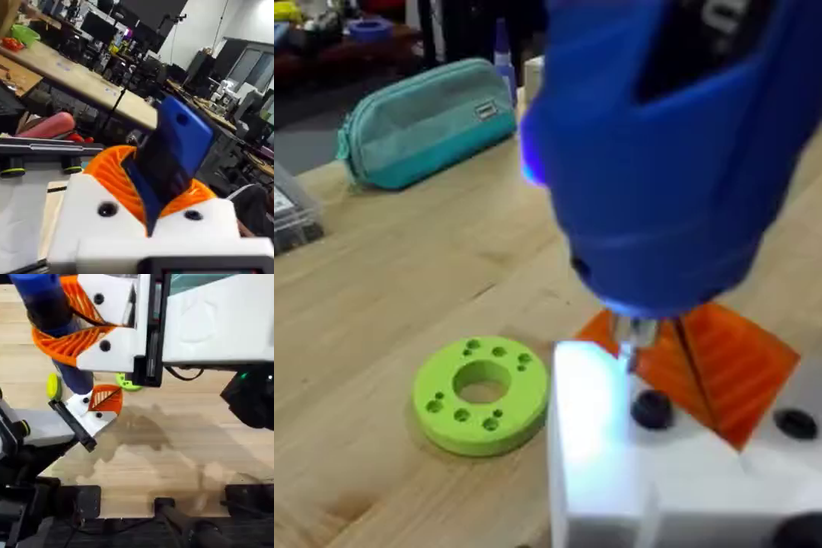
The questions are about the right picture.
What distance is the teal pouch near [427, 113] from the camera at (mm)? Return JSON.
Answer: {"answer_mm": 625}
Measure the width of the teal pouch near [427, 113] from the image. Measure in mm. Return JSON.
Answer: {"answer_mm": 106}
